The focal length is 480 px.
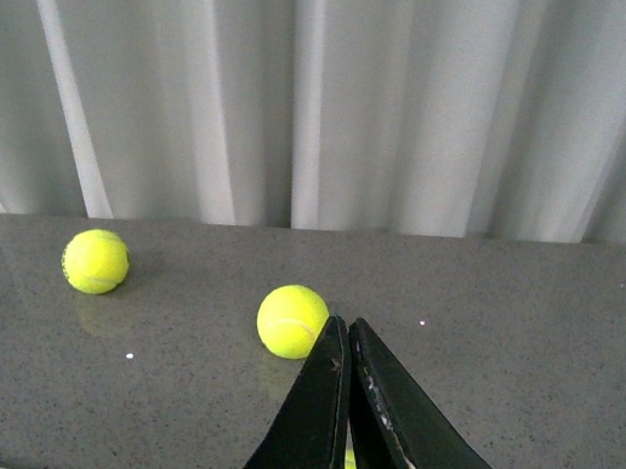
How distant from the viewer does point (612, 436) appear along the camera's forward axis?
16.03 inches

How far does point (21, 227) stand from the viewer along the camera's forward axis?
2.060ft

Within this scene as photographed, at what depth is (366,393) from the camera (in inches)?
3.13

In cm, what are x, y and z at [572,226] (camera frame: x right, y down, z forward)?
(34.1, -1.1, 64.5)

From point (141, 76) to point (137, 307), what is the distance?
269mm

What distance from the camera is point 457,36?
0.509 m

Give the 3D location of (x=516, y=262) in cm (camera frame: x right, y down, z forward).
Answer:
(25.3, 3.5, 61.0)

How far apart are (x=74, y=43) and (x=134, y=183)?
0.191m

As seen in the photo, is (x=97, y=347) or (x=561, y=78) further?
(x=561, y=78)

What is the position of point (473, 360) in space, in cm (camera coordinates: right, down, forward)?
(15.4, 12.1, 47.2)

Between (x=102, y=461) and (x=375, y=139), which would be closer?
(x=102, y=461)

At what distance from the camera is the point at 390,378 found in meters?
0.080

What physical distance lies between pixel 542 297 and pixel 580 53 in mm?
272

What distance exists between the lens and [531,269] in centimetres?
59.9

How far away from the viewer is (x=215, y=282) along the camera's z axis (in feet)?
1.812

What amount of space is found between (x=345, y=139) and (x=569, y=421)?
36.5cm

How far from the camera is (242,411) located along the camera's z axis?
41.0 cm

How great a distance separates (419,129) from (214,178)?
26.3cm

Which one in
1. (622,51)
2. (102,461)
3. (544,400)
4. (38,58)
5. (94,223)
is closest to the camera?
(102,461)

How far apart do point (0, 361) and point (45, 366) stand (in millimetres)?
44

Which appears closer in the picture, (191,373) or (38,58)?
(191,373)

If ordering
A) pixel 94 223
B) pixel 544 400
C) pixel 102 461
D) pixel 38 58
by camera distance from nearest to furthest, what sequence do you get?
pixel 102 461 < pixel 544 400 < pixel 38 58 < pixel 94 223

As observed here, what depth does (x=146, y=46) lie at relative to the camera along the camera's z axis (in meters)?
0.538
